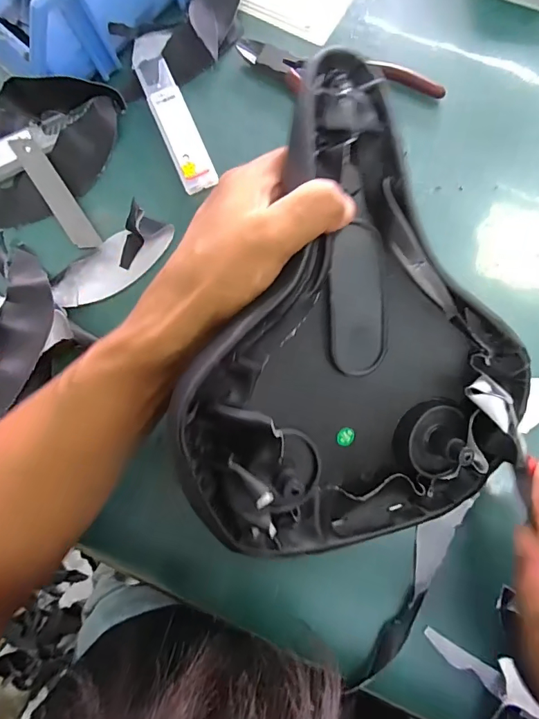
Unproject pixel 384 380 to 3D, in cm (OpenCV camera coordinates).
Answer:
(6.1, 1.0, 23.3)

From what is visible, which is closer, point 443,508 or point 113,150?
point 443,508

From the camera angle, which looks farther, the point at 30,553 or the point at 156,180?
the point at 156,180

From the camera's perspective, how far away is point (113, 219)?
33.6cm

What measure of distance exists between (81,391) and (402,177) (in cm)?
18.6

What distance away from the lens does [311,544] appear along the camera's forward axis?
0.246m

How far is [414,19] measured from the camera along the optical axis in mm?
328

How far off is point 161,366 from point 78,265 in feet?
0.508

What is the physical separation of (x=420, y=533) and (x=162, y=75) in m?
0.368

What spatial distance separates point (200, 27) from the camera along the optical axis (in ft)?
1.066

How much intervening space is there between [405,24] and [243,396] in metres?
0.337

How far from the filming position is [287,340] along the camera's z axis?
0.209 meters

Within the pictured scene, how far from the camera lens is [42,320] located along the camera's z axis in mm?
300

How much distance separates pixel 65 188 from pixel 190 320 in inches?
8.09

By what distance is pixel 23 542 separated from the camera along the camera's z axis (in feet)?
0.792

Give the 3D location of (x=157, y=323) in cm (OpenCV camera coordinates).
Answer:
(-5.0, -1.7, 20.2)

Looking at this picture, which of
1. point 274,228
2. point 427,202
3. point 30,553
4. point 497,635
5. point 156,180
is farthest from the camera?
point 156,180

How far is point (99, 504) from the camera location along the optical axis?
263 millimetres

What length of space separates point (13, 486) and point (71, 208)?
200 millimetres

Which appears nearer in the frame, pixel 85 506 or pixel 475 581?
pixel 85 506

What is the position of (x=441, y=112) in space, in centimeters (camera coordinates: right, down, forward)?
(13.2, -18.9, 31.5)

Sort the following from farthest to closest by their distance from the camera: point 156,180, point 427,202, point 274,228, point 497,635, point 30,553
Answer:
point 156,180, point 427,202, point 497,635, point 30,553, point 274,228

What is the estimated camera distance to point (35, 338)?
0.968 feet
